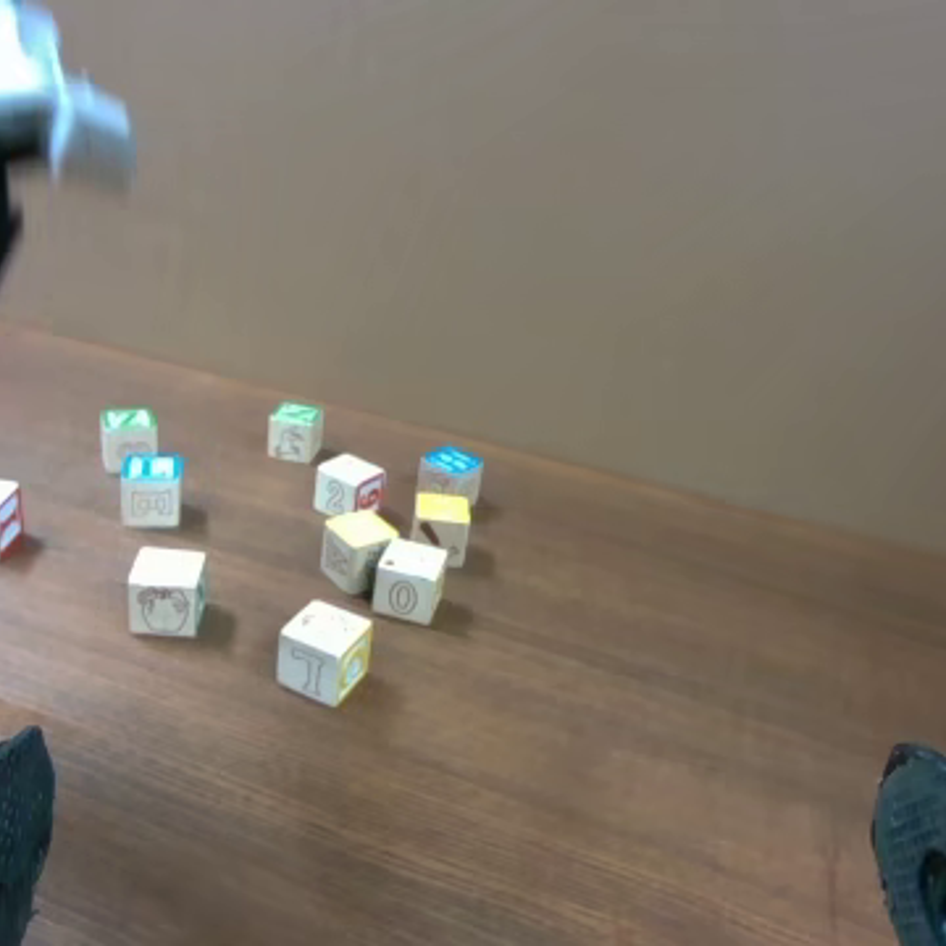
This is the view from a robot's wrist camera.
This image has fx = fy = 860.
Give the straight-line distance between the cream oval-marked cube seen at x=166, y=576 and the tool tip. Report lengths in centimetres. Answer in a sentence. The gap between the jaw tips and the cream oval-marked cube seen at x=166, y=576 is about 32.0 centimetres.
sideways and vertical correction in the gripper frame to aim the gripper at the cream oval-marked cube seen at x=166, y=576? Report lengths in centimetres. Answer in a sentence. The in-plane displacement from the gripper axis to the cream oval-marked cube seen at x=166, y=576 amounts to 13.6 centimetres to the left and 13.2 centimetres down.
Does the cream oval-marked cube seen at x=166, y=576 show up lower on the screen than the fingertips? No.
